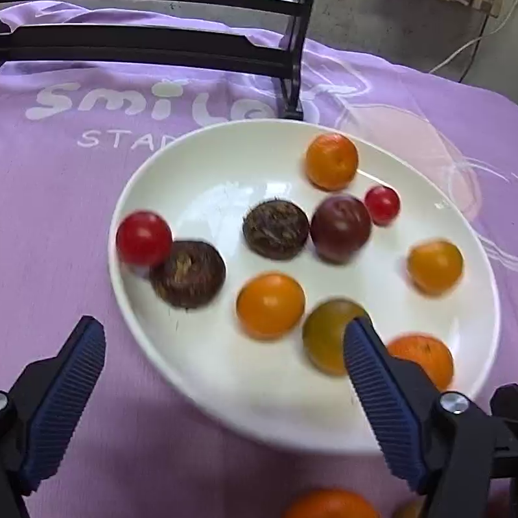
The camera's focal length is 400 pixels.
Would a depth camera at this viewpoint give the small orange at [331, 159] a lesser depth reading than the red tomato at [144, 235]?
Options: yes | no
no
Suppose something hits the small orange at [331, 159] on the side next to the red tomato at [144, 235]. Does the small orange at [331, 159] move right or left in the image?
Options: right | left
right
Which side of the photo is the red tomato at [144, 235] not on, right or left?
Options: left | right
right
